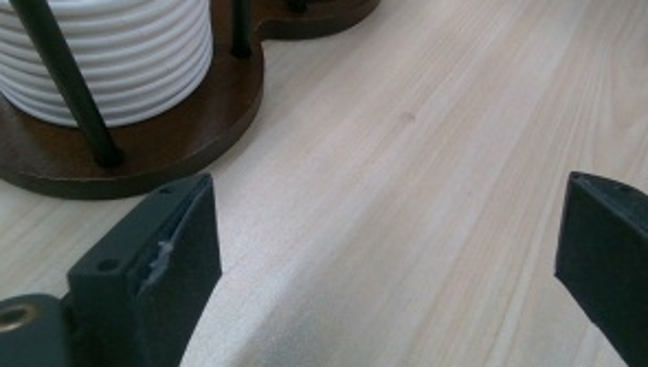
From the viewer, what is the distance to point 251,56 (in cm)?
18.4

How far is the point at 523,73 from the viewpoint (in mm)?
220

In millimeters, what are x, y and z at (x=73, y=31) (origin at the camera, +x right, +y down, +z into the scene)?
(-64, -39, 124)

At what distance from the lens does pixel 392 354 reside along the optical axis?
138 millimetres

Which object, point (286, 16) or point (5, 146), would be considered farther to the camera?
point (286, 16)

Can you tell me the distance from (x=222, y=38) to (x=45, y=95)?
0.222ft

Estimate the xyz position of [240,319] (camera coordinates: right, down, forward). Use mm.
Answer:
(-24, 39, 137)

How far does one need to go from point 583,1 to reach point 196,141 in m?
0.238

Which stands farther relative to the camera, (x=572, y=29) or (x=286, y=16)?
(x=572, y=29)

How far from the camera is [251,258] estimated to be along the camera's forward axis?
14.8 centimetres

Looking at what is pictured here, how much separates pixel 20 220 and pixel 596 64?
254mm

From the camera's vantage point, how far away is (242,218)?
15.5 centimetres

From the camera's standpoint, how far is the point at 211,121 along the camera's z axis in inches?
6.44

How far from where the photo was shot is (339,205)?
0.164 m

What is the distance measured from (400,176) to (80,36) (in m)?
0.110

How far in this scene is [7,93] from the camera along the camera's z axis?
0.503ft

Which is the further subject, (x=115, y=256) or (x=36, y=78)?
(x=36, y=78)

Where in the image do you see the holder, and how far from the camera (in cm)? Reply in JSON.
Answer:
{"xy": [84, 148], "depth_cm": 15.1}
